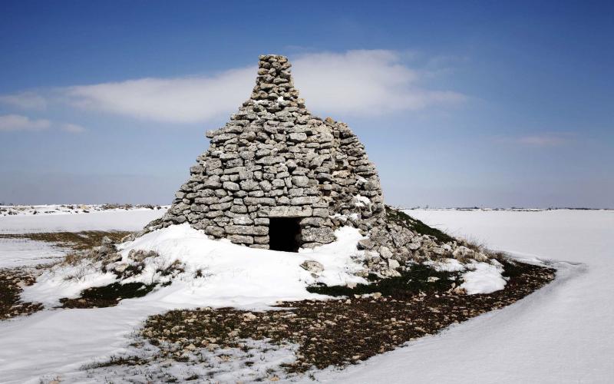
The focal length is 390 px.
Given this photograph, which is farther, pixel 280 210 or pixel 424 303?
pixel 280 210

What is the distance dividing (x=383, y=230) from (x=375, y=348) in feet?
28.3

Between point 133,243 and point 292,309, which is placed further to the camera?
point 133,243

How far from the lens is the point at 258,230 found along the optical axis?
44.7 feet

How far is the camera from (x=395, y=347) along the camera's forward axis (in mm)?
6723

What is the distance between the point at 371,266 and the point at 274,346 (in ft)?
21.2

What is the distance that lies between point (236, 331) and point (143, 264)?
6.07 meters

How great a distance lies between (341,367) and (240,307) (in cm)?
421

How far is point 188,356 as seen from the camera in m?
6.19

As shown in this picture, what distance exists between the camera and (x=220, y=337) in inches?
281

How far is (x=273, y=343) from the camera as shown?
22.5 feet

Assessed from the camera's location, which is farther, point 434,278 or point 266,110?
point 266,110

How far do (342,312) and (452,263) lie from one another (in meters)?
6.37

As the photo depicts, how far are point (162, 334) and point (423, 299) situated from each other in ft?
22.1

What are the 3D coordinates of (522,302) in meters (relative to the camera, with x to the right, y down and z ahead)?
(4.93, 2.52, 9.02)

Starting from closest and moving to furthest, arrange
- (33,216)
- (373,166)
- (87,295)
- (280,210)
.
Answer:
(87,295) → (280,210) → (373,166) → (33,216)

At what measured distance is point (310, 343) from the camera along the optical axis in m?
6.88

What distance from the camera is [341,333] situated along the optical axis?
7477mm

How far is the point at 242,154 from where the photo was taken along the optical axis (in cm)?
1455

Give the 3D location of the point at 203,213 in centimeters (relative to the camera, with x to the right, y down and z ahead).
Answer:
(-376, 76, 1423)

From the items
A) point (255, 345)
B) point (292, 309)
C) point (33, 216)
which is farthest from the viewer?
point (33, 216)

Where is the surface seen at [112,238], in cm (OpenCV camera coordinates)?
(-1297, 310, 2627)

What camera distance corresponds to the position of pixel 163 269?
11.8 m
